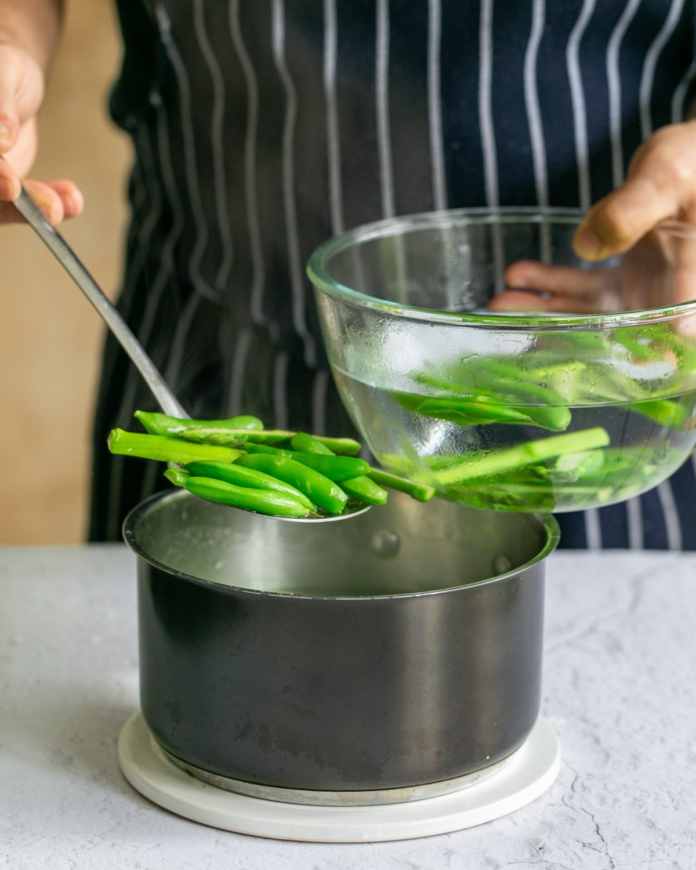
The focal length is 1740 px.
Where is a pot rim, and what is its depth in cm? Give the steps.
Position in the image: (226, 587)
Opposite edges: (125, 542), (543, 559)
Span in the image = √((543 - 125)² + (559 - 542)²) = 418 px
True span ≈ 17.6 cm
Distance = focal length · true span / span in the image = 1740 · 17.6 / 418 = 73.3 cm
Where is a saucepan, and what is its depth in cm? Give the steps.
Position in the image: (339, 645)
Opposite edges: (141, 645), (541, 645)
Span in the image = 541 - 141 = 400 px
True span ≈ 16.0 cm
Distance = focal length · true span / span in the image = 1740 · 16.0 / 400 = 69.6 cm
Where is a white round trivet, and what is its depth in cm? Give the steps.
Position in the image: (337, 819)
Opposite edges: (125, 777), (539, 794)
Span in the image = √((539 - 125)² + (794 - 777)²) = 414 px
True span ≈ 16.8 cm
Distance = focal length · true span / span in the image = 1740 · 16.8 / 414 = 70.6 cm
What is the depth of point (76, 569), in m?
0.931
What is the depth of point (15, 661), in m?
0.829
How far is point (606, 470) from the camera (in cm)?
74.3
